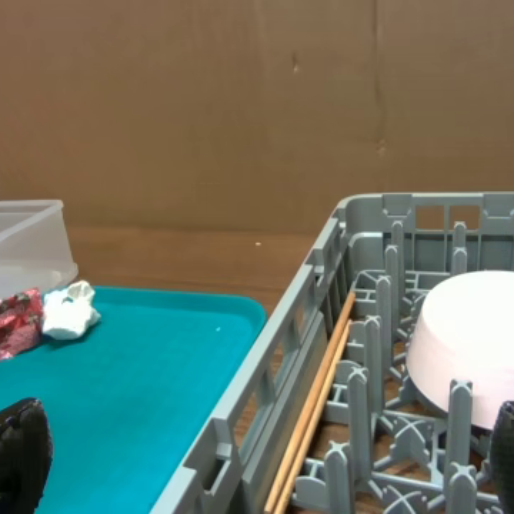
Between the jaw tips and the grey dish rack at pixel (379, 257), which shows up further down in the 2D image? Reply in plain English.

The jaw tips are further down in the 2D image.

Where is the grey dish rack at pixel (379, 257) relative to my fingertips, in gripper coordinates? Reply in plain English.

In the end effector's frame, the offset from the fingertips to the grey dish rack at pixel (379, 257) is 11.2 cm to the right, 13.2 cm down and 36.7 cm forward.

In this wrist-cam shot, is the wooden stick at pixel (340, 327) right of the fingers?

Yes.

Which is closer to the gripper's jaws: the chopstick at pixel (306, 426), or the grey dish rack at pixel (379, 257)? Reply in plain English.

Of the chopstick at pixel (306, 426) and the grey dish rack at pixel (379, 257), the one with less distance to the fingertips is the chopstick.

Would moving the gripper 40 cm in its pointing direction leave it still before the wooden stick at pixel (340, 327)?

No.

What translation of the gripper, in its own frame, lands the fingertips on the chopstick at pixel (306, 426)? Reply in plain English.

The hand-frame displacement from the fingertips to the chopstick at pixel (306, 426) is 2.3 cm to the right, 15.3 cm down and 15.4 cm forward.

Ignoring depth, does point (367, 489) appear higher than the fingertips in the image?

No.

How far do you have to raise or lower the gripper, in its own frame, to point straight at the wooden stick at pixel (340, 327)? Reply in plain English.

The up/down offset of the wooden stick at pixel (340, 327) from the tool axis, in the tool frame, is 15.0 cm down.

